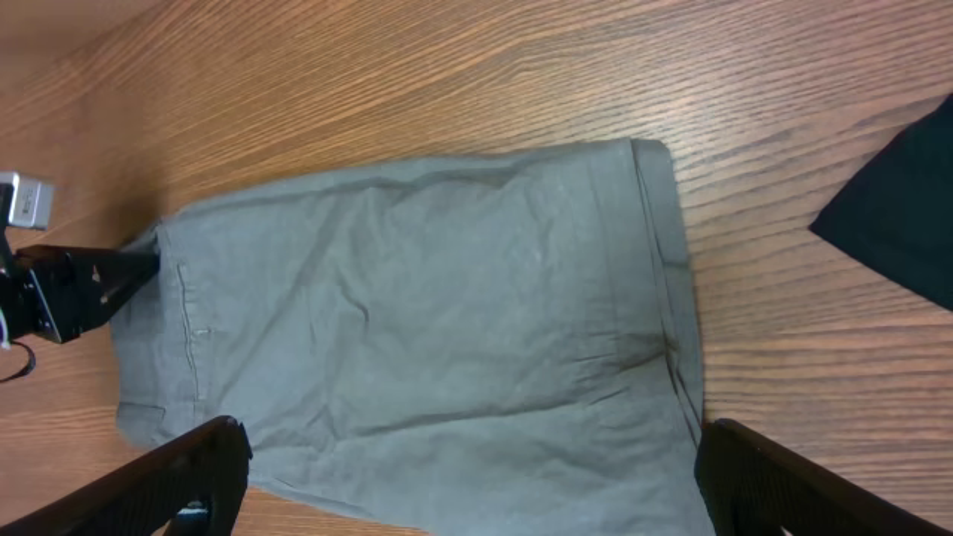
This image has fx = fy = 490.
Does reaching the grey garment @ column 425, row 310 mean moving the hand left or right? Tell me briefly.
From what I can see, left.
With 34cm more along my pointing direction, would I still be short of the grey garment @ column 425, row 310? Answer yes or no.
no
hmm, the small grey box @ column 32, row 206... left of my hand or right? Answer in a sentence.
I'm going with left.
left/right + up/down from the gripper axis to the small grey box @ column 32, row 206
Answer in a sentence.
Move 33.5cm to the left and 3.8cm down.
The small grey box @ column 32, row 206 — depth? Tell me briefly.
Roughly 36.2cm from the viewpoint.
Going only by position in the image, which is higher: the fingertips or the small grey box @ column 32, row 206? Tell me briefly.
In the image, the small grey box @ column 32, row 206 appears higher than the fingertips.
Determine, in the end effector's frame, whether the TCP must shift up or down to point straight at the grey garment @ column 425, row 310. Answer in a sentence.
Go down.
